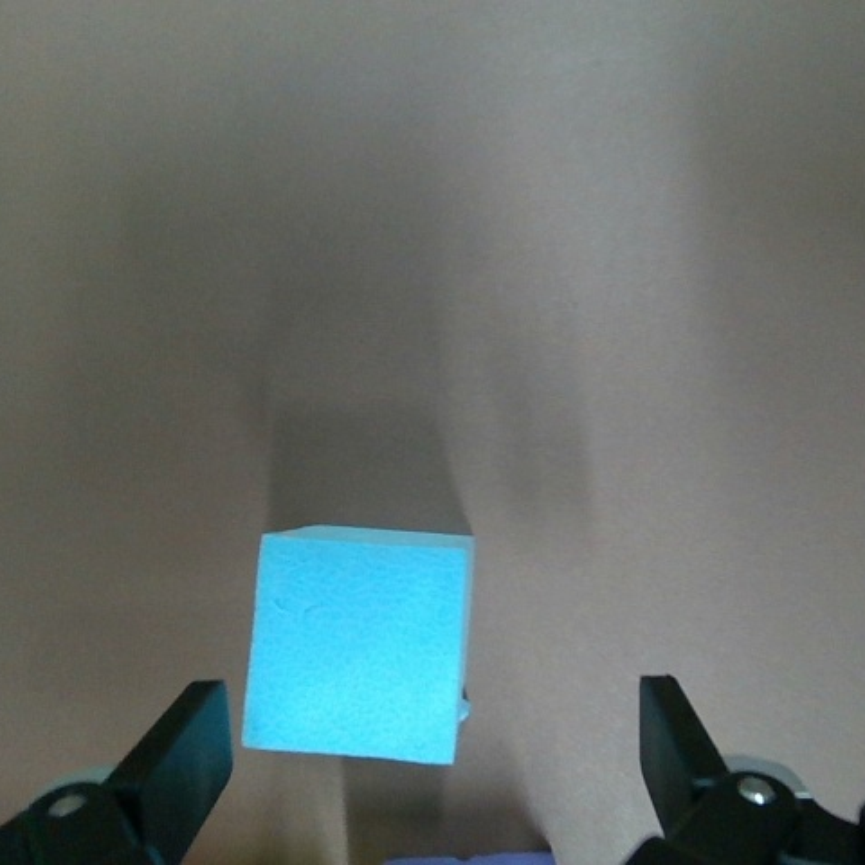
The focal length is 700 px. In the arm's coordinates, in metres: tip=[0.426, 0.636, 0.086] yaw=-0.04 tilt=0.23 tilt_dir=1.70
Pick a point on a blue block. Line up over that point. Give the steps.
Blue block: at (359, 608)
Going straight down, the gripper lands at: (446, 662)
Error right in the picture ≈ -0.025 m
Error up in the picture ≈ 0.015 m
Picture right, in the arm's axes = (cos(yaw), sin(yaw)) = (cos(-0.04), sin(-0.04)) = (0.999, -0.040)
Picture up, in the arm's axes = (-sin(yaw), cos(yaw)) = (0.040, 0.999)
Move = error right × picture right + error up × picture up = -0.025 × (0.999, -0.040) + 0.015 × (0.040, 0.999) = (-0.024, 0.016) m
Target = tip + move = (0.426, 0.636) + (-0.024, 0.016) = (0.402, 0.652) m
Distance to move = √((-0.024)² + 0.016²) = 0.029 m
Lined up already (within 0.02 m)? 0.029 ≥ 0.02, so no
